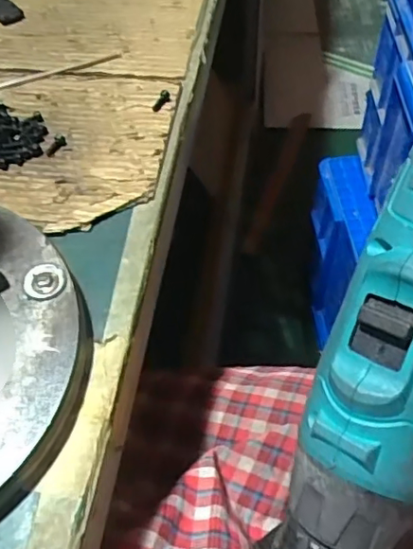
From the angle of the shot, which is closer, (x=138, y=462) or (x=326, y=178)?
(x=138, y=462)

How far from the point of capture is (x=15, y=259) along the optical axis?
300 mm

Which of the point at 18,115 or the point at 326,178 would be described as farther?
the point at 326,178

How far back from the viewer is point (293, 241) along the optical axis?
4.217ft

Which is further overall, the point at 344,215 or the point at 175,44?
the point at 344,215

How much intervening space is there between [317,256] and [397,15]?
1.928ft

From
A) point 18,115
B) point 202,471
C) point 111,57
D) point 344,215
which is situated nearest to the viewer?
point 202,471

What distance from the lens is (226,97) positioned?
1282 mm

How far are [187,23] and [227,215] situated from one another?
78.5 centimetres

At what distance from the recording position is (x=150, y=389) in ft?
1.436

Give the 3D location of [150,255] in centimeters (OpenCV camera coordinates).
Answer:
(-3.1, -1.1, 32.4)

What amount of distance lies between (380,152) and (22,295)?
2.284 ft

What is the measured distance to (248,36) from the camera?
45.10 inches

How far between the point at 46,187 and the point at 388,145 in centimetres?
58.2

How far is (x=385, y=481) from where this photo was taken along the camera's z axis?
0.568 ft

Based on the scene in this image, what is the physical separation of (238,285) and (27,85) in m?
0.799

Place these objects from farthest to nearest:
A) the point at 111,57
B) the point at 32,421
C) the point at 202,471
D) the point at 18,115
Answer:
the point at 111,57
the point at 18,115
the point at 202,471
the point at 32,421

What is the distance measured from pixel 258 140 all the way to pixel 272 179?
0.320ft

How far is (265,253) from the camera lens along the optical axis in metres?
1.258

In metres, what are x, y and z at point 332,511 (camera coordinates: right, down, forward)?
(0.039, 0.074, 0.181)

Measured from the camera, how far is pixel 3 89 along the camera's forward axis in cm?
41.6

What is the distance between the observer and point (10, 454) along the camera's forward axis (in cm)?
24.2

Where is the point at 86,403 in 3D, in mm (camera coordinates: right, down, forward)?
(-55, 59, 269)
